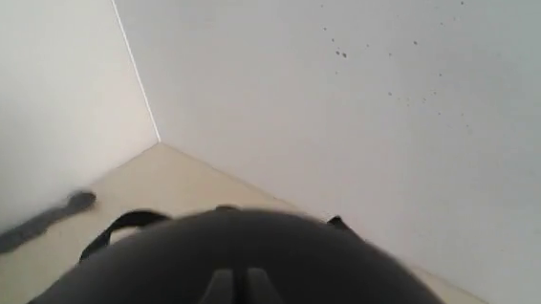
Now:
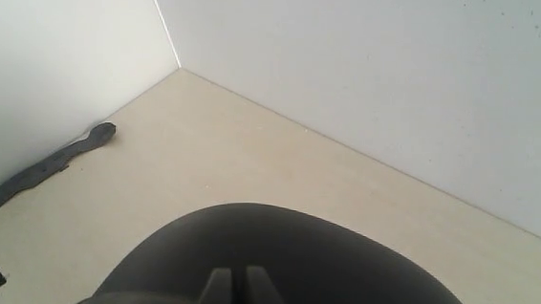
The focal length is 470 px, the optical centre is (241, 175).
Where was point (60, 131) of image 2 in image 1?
[41, 197]
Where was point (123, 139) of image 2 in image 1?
[102, 207]
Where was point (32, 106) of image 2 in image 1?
[17, 173]
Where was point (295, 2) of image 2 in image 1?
[266, 94]
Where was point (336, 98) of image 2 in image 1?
[302, 177]
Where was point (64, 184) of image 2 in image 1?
[41, 249]
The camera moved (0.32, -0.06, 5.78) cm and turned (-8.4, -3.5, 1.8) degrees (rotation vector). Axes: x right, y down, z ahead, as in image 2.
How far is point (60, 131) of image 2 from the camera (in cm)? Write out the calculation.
Same point in image 1: (41, 197)
Lens distortion: small
Without the rotation = (41, 197) rotated by (8.4, 3.5, -1.8) degrees = (73, 134)
Parallax in x = 73 - 60 = 13 px
Pixels from centre = 73 - 241 = -168 px
Depth = (focal length * move right - pixels from centre * move ahead) / parallax = (470 * 0.32 - (-168) * 5.78) / 13 = (150.4 - (-971.04)) / 13 = 1121.44 / 13 = 86.3 cm
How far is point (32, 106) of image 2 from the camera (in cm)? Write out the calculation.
Same point in image 1: (17, 173)
Lens distortion: small
Without the rotation = (17, 173) rotated by (8.4, 3.5, -1.8) degrees = (48, 111)
Parallax in x = 48 - 32 = 16 px
Pixels from centre = 48 - 241 = -193 px
Depth = (focal length * move right - pixels from centre * move ahead) / parallax = (470 * 0.32 - (-193) * 5.78) / 16 = (150.4 - (-1115.54)) / 16 = 1265.94 / 16 = 79.1 cm
